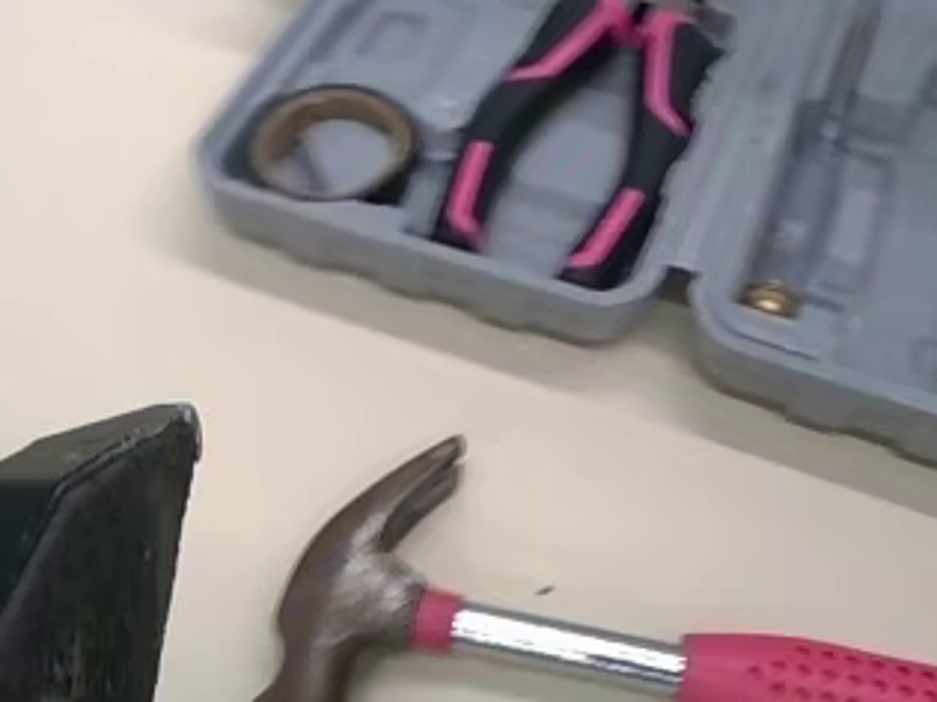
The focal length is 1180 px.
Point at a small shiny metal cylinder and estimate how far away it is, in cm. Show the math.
Location: (649, 667)
Opposite edges: (452, 625), (682, 673)
Size in the image = √((682 − 452)² + (673 − 625)²) = 235 px
Real size ≈ 4.4 cm
Depth = focal length × real size ÷ size in the image = 1180 × 4.4 ÷ 235 = 22.1 cm
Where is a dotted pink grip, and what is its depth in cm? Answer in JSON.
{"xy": [792, 697], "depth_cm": 21.3}
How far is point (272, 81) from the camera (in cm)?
30.4
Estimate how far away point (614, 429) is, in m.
0.258
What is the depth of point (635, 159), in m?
0.289
